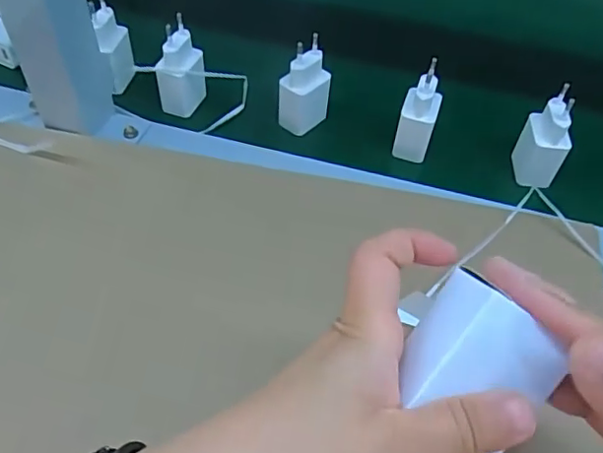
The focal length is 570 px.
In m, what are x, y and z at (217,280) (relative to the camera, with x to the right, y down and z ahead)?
(-0.069, 0.044, 0.465)

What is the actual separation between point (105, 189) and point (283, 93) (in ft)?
0.525

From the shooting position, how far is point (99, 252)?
1.321 feet

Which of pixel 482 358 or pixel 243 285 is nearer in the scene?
pixel 482 358

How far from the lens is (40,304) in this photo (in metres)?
0.365

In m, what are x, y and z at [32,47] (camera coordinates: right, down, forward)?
(-0.179, -0.119, 0.376)

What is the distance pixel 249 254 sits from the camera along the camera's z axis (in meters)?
0.481

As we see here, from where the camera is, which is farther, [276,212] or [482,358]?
[276,212]

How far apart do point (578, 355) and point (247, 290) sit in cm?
33.1

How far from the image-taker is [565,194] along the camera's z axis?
0.774 meters

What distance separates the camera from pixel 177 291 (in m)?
0.444

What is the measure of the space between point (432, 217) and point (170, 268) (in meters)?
0.231

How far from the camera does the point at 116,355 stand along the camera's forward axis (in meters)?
0.403

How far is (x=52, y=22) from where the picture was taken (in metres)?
0.362

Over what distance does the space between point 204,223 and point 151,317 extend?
0.287ft

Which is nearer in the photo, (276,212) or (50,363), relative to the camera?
(50,363)

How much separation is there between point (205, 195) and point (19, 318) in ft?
0.554

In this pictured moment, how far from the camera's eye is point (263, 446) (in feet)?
0.580

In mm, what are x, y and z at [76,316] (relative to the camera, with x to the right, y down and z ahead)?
(-152, 61, 382)

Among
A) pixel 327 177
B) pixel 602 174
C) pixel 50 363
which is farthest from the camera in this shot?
pixel 602 174

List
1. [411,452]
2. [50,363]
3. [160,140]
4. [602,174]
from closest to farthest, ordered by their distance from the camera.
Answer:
[411,452] → [50,363] → [160,140] → [602,174]

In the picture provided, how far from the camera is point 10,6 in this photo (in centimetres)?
35.8

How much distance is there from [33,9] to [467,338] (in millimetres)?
325
